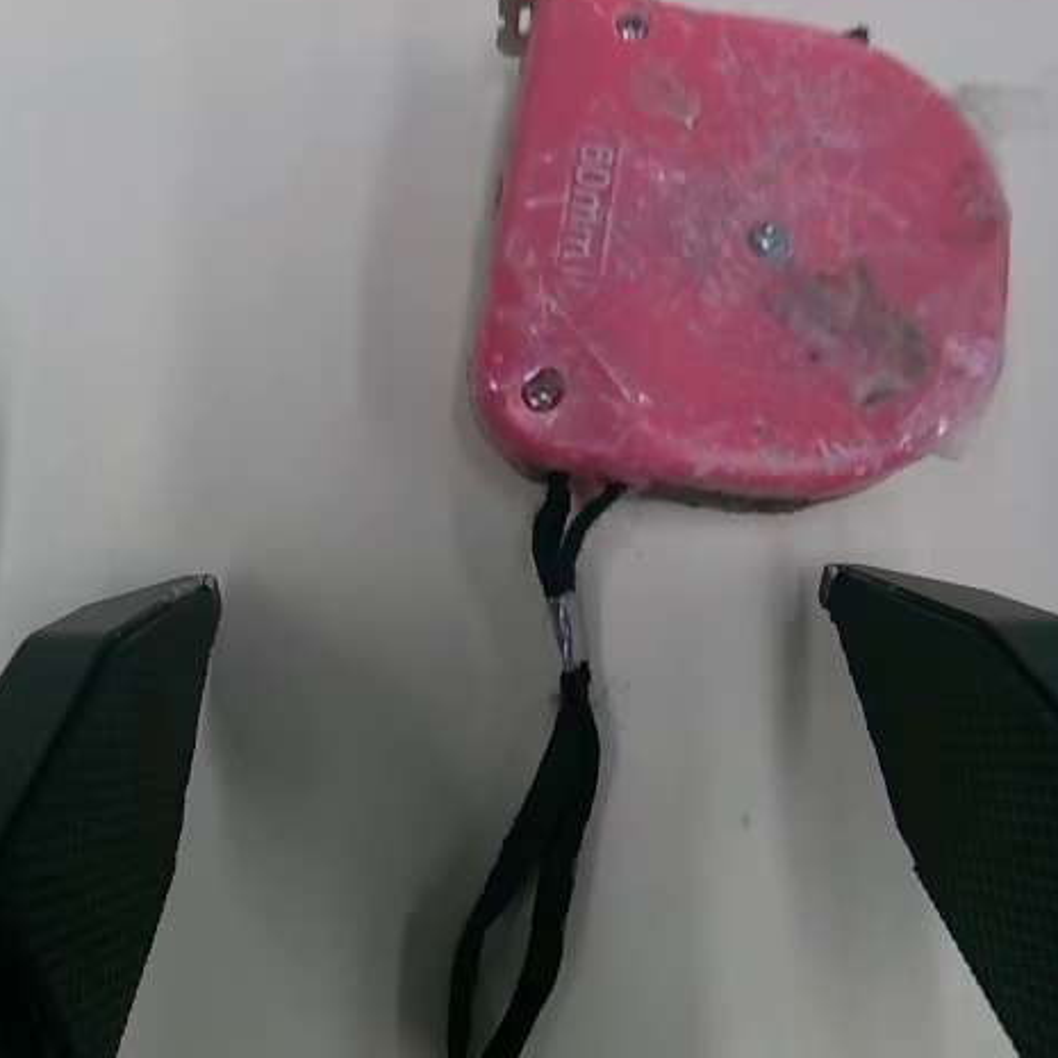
(1) Tell me if the tape measure seen at column 747, row 262 would slide into a 1 in opening without touching the sides. Yes or no?
Solution: no
